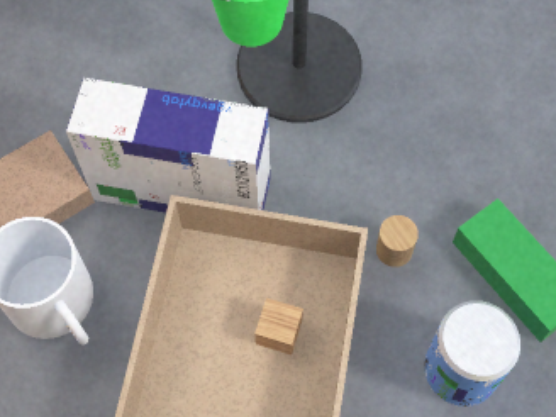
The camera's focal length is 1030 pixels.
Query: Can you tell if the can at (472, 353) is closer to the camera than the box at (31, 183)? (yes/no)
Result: Yes.
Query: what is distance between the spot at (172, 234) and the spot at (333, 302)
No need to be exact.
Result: Approx. 18 cm.
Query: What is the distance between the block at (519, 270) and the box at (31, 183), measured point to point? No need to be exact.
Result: Approx. 51 cm.
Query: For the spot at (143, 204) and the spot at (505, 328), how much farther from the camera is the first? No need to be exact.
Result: Approx. 15 cm.
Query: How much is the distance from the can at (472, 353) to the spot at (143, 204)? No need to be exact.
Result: Approx. 38 cm.
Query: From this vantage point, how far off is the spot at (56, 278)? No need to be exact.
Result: Approx. 108 cm.
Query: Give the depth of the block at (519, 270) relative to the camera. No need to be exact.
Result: Approx. 104 cm.
